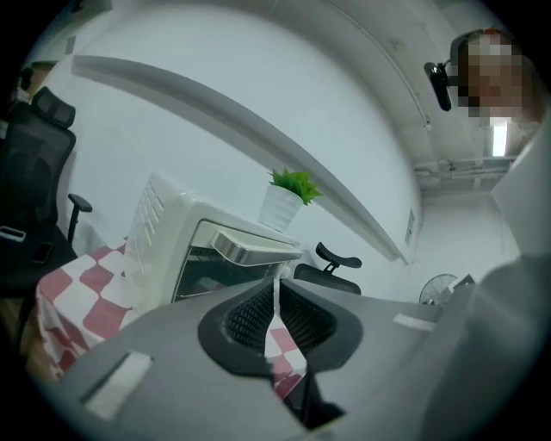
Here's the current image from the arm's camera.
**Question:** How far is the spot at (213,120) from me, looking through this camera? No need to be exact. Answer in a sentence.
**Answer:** The camera is separated from the spot at (213,120) by 24 in.

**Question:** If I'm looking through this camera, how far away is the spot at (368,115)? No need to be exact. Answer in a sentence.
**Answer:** In this image, the depth of the spot at (368,115) is roughly 37 in.

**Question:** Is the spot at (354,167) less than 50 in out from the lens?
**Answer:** yes

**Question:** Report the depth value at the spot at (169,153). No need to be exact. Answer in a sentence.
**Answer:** The distance between the camera and the spot at (169,153) comes out to 21 in.

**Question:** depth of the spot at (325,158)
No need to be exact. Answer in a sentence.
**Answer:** From the lens, the spot at (325,158) is about 29 in away.

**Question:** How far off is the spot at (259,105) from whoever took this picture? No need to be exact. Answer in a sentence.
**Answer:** The spot at (259,105) appears at a camera distance of 22 in.

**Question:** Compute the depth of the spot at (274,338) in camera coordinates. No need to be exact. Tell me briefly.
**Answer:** The spot at (274,338) sits 11 in from the camera.

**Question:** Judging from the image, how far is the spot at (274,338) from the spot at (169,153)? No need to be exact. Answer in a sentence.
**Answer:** The estimated distance from the spot at (169,153) to the spot at (274,338) is 36 in.

